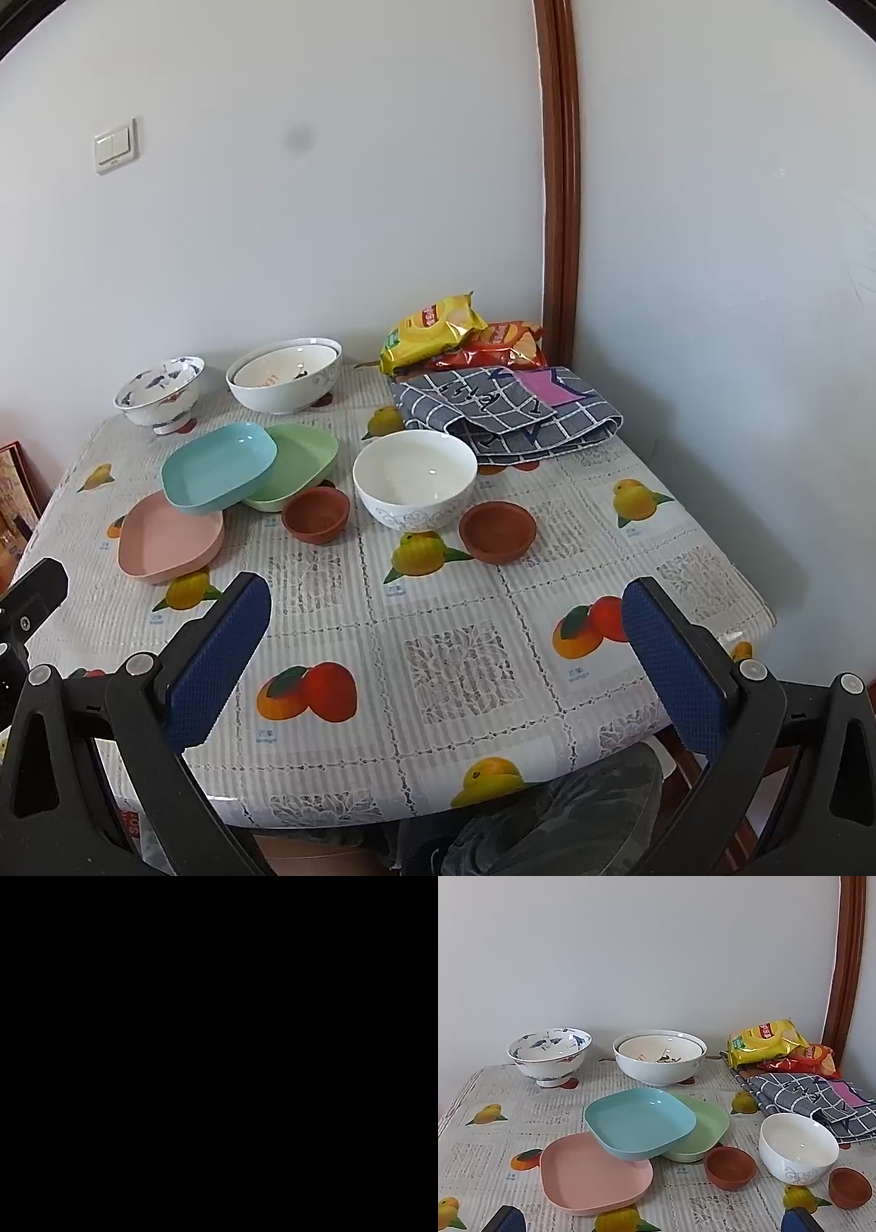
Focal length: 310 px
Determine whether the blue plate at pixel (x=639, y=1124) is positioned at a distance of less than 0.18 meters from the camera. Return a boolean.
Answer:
false
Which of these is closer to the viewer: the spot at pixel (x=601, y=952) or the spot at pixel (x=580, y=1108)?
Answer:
the spot at pixel (x=580, y=1108)
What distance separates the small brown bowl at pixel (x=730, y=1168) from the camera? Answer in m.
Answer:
about 0.397 meters
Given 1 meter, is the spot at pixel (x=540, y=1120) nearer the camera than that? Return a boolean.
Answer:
true
